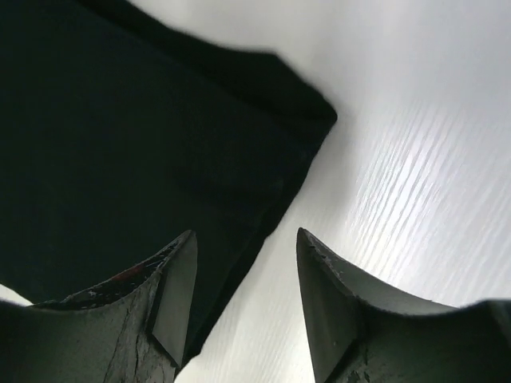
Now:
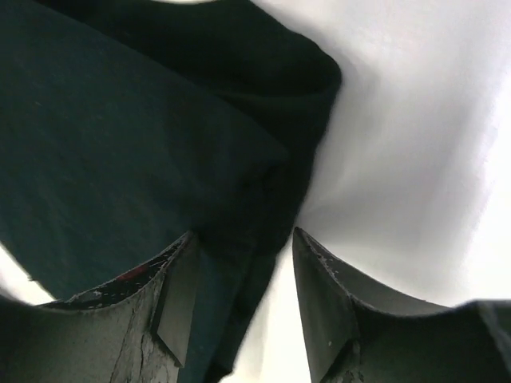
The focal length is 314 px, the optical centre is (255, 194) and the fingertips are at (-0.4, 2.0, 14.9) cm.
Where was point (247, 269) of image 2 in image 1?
[246, 247]
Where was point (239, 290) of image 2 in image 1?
[233, 267]
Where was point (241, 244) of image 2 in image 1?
[245, 226]
